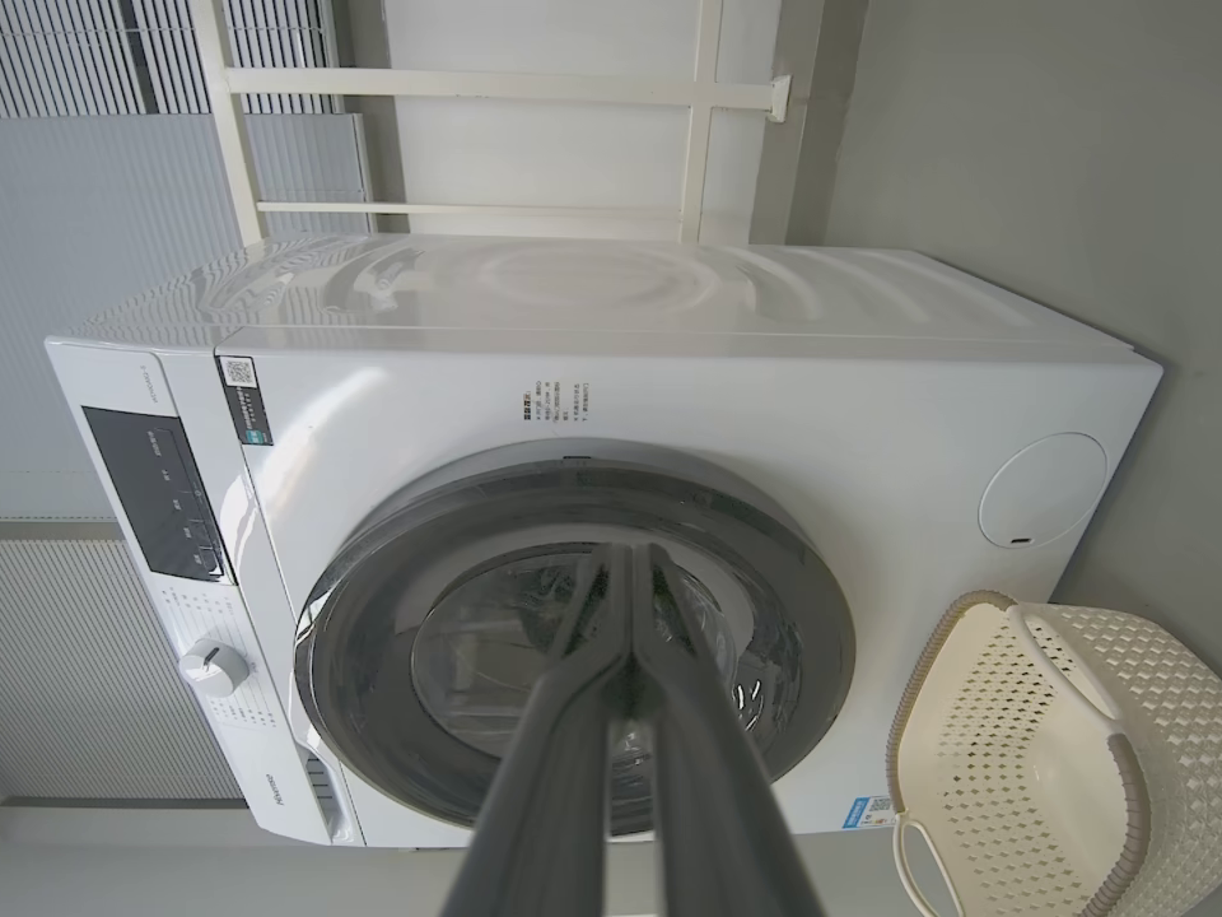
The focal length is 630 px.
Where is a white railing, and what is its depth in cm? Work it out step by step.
Pixel: (699, 93)
Endpoints: (215, 122), (710, 122)
Apparent size = 710 - 215 = 495 px
True size ~ 78.3 cm
Distance from the camera = focal length * true size / apparent size = 630 * 78.3 / 495 = 99.7 cm
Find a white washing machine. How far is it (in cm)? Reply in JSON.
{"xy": [393, 412], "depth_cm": 41.6}
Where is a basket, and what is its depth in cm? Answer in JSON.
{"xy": [1090, 785], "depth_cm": 53.9}
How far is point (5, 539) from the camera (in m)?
1.406
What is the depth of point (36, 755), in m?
1.759
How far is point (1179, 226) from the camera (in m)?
0.444
